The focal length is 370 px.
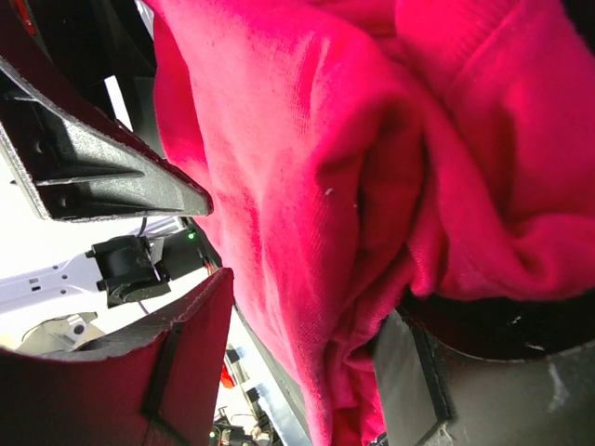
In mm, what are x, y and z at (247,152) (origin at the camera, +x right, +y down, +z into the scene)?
(-18, -25, 125)

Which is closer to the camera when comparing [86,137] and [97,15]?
[86,137]

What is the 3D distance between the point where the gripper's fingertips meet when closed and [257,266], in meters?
0.02

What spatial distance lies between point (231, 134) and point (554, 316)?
11.1 centimetres

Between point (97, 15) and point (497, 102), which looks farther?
point (97, 15)

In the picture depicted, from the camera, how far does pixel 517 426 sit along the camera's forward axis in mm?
50

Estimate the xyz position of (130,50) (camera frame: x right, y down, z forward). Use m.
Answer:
(-0.095, -0.098, 0.200)

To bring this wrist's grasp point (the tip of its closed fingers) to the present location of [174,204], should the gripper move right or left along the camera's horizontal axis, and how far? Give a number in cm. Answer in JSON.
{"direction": "left", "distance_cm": 6.1}

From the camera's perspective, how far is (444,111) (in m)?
0.07

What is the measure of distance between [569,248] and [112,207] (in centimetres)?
19.3

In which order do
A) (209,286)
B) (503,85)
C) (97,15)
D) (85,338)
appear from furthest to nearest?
(85,338) → (97,15) → (209,286) → (503,85)

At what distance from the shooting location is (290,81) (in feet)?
0.27

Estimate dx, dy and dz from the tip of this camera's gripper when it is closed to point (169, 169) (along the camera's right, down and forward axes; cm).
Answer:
(-6.0, -4.7, 2.2)

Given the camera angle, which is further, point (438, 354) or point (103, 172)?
point (103, 172)

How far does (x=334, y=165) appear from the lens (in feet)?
0.24

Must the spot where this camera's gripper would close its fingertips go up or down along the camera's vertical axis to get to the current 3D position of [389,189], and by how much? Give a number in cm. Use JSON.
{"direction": "up", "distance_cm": 2.7}

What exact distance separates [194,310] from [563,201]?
8.7 cm

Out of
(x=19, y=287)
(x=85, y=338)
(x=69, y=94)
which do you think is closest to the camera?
(x=69, y=94)

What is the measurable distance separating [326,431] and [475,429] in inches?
3.92

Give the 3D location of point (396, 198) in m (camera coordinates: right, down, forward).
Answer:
(0.020, -0.006, 0.076)

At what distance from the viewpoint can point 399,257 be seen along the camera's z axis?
86 millimetres

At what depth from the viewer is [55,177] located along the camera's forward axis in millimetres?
174

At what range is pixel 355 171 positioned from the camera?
0.07m

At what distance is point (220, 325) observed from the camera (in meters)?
0.12

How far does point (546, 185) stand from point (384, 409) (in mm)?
83

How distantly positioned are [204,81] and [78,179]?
89 mm

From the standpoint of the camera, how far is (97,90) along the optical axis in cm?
21.6
